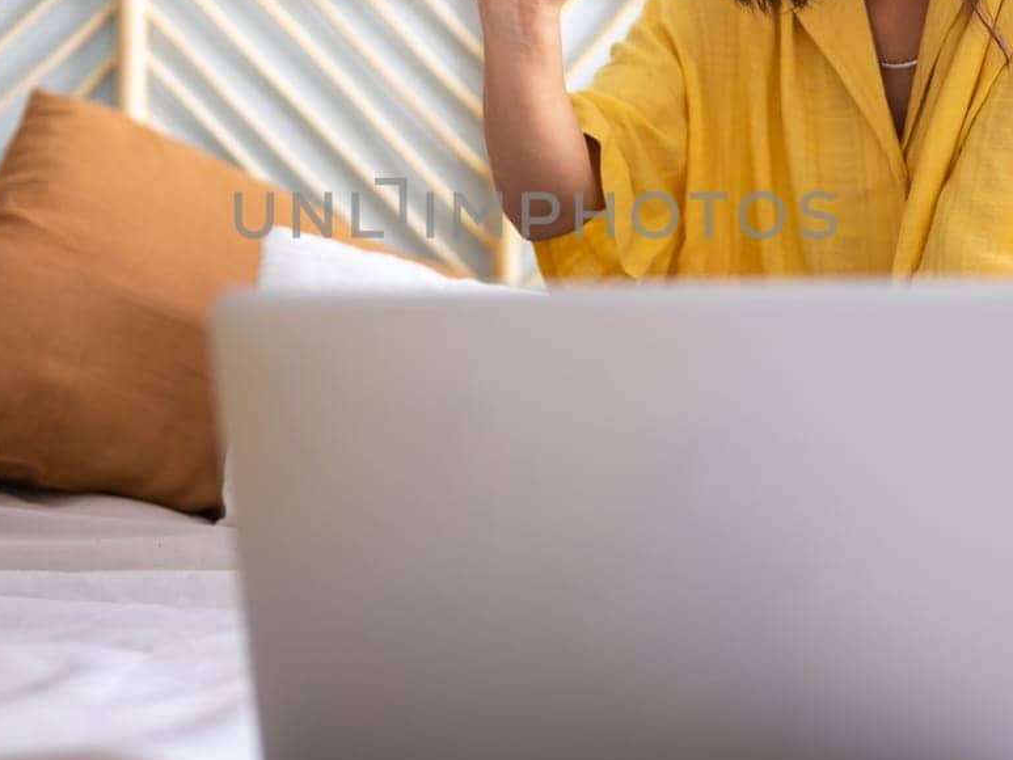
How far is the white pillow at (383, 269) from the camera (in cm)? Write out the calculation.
Edges: (256, 281), (484, 282)
True size ≈ 23.3 cm
Size in the image = √((484 − 256)² + (282 − 281)²) = 228 px
Focal length ≈ 1800 px
Distance from the camera = focal length × true size ÷ size in the image = 1800 × 23.3 ÷ 228 = 183.9 cm
